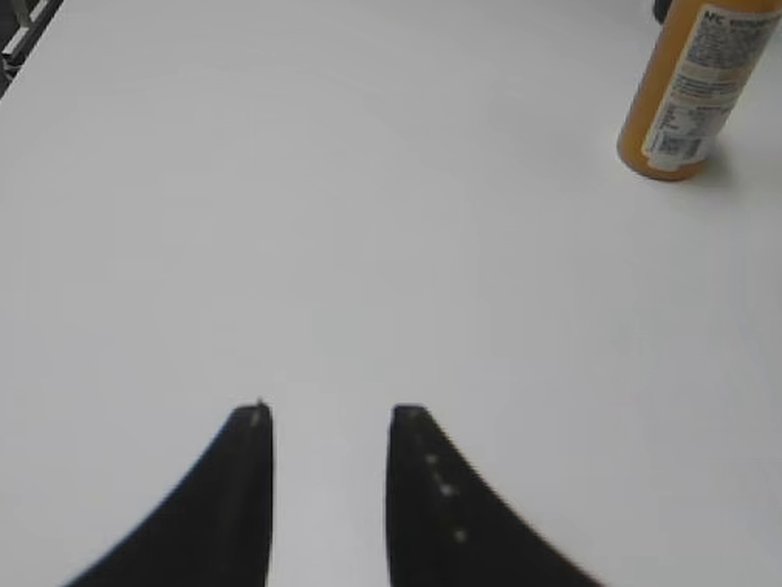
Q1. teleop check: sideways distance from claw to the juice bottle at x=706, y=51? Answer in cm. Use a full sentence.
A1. The left-right offset of the juice bottle at x=706, y=51 with respect to the end effector is 20.7 centimeters right.

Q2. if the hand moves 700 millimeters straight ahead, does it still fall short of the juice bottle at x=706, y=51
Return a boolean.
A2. false

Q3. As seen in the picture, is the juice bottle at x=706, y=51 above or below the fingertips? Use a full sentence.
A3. In the picture, the juice bottle at x=706, y=51 is above the fingertips.

